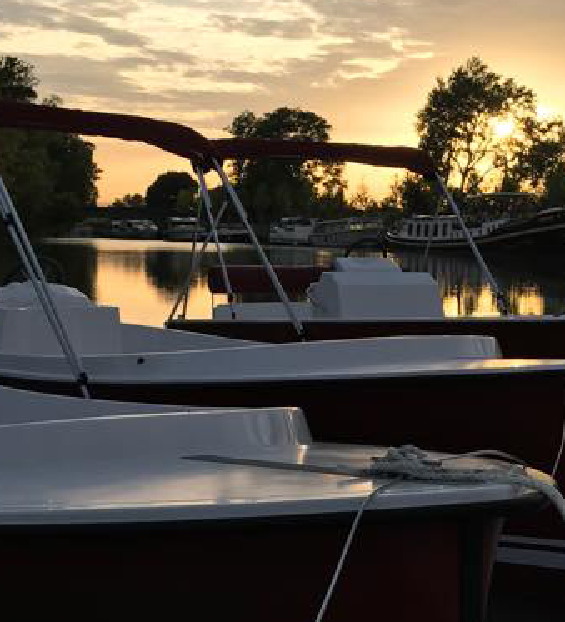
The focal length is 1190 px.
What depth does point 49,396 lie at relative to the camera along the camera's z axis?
541 centimetres

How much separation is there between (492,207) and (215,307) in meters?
66.7

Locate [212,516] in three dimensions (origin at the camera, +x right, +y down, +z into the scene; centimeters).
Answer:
(-21, 61, 368)

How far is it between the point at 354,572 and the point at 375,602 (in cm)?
13

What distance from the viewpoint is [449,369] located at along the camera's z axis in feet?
22.6

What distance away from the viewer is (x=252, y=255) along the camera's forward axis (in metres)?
67.6

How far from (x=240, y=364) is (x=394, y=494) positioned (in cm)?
375

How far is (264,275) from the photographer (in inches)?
537

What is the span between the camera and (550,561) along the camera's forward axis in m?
7.00

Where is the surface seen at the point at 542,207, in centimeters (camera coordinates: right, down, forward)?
(1744, -693, 7964)

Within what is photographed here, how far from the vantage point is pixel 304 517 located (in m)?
3.69

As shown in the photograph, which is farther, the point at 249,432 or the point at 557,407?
the point at 557,407

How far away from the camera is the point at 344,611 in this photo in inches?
154

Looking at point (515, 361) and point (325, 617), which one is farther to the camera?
point (515, 361)

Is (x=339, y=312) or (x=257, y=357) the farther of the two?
(x=339, y=312)

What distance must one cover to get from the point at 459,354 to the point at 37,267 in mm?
2689

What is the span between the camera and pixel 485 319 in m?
10.6

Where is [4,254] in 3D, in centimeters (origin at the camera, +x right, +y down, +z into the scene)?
(-1559, -319, 6680)

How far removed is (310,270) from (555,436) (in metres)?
8.05

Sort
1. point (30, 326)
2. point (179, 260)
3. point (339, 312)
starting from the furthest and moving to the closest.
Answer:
point (179, 260) → point (339, 312) → point (30, 326)

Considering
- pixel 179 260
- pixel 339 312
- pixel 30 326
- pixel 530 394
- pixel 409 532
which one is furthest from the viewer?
pixel 179 260

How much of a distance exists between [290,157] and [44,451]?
781cm

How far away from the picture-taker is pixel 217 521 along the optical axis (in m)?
3.68
